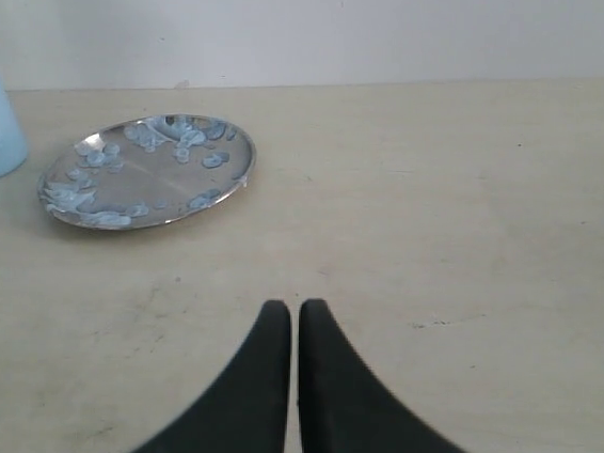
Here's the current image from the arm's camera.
Which one is closer up, the steel plate at (x=148, y=171) or pixel (x=304, y=350)? Use a full sentence.

Between the steel plate at (x=148, y=171) and pixel (x=304, y=350), the one more in the foreground is pixel (x=304, y=350).

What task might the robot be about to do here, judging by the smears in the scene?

It may be about to clean the pale blue smears off the metal plate.

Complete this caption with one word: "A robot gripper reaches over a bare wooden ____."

Table

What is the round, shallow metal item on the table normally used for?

It is normally used for holding or serving food.

Pixel (x=132, y=262) and pixel (x=204, y=80): which is further from the camera? Use a full sentence.

As for pixel (x=132, y=262) and pixel (x=204, y=80), the farther away is pixel (x=204, y=80).

